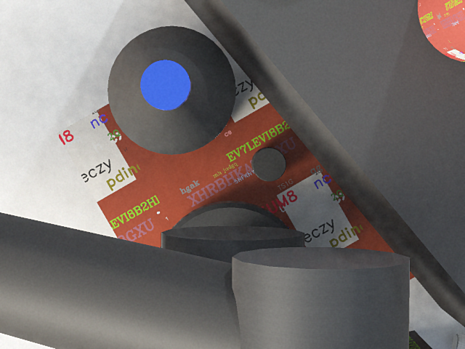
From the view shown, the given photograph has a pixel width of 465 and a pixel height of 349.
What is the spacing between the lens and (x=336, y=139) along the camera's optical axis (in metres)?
0.607

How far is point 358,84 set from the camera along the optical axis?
1.988ft

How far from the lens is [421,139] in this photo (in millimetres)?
608

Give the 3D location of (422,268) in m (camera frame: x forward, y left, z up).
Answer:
(0.762, -0.147, -0.073)

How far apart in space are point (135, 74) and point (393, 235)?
0.262 m

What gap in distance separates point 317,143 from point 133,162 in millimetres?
216

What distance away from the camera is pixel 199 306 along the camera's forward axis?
0.591 meters

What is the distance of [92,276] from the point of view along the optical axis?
62.4 centimetres

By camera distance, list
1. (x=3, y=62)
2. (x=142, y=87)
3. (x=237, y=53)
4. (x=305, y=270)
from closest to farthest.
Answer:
1. (x=305, y=270)
2. (x=142, y=87)
3. (x=237, y=53)
4. (x=3, y=62)

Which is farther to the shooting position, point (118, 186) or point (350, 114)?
point (118, 186)

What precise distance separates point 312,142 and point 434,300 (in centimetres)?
21.8

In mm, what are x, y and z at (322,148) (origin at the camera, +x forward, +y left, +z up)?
(754, -69, 20)

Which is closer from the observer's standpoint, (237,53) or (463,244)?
(463,244)

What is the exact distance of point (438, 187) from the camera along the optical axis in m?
0.609

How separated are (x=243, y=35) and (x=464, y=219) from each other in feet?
0.602

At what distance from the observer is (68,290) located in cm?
62.6

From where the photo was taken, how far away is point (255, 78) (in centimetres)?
83.5
